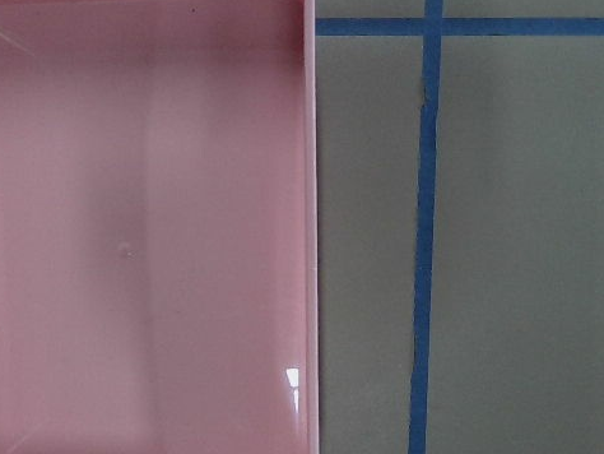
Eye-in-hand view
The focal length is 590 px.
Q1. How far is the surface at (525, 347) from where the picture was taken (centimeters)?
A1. 35.5

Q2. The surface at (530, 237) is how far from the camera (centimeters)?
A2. 35.1

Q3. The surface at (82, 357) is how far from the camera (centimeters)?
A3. 37.1

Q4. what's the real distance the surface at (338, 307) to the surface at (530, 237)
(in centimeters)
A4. 12.1

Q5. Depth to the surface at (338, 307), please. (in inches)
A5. 14.2

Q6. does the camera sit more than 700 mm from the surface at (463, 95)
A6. no

